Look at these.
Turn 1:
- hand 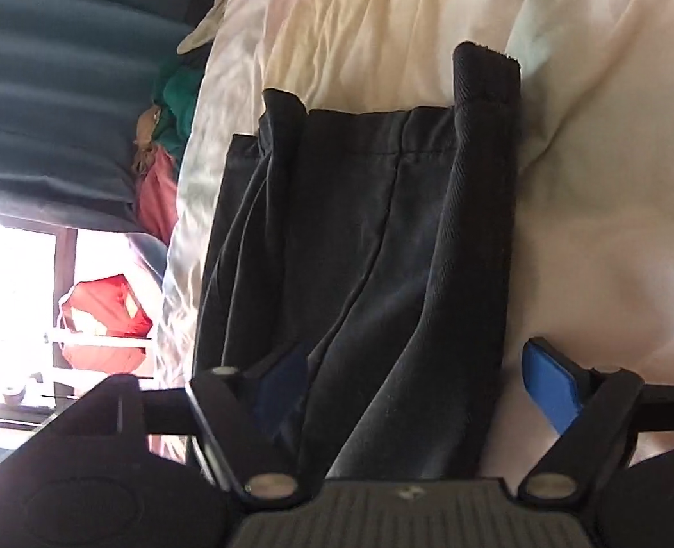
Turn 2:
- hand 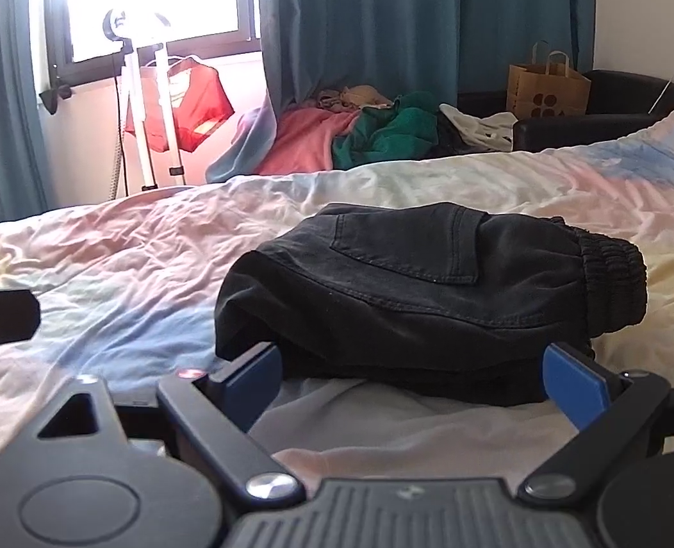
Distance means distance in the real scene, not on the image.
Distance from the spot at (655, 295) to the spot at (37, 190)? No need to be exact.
Looks like 84 inches.
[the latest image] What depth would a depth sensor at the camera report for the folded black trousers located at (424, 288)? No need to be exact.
Depth: 15 inches.
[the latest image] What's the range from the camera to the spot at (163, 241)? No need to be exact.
Looks like 26 inches.
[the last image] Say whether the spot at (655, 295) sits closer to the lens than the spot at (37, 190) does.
yep
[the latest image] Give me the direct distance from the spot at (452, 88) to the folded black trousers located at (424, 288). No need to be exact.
Close to 64 inches.
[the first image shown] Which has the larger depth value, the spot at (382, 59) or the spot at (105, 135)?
I think the spot at (105, 135).
